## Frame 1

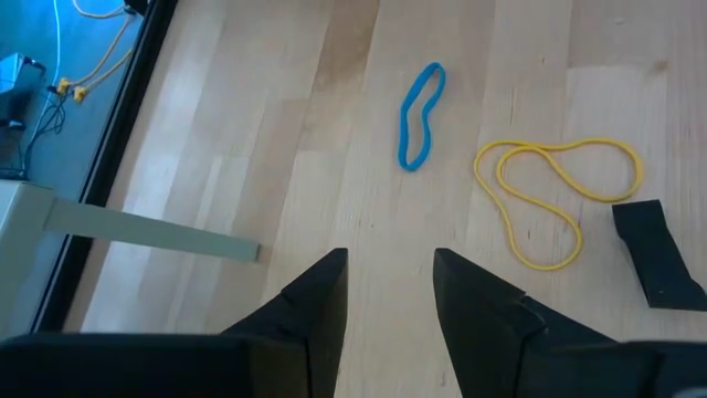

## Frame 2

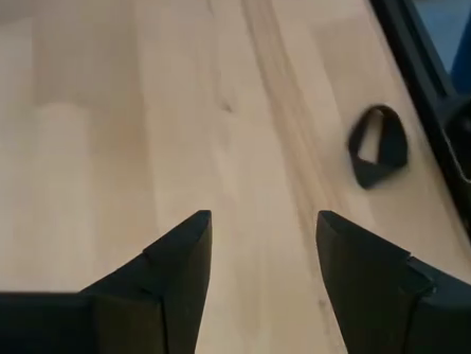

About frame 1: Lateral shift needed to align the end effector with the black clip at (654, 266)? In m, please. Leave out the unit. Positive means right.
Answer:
0.122
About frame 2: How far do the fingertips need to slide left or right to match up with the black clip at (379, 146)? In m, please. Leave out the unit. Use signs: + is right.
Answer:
0.087
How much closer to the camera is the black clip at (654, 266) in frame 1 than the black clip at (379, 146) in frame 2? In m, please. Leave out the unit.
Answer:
0.069
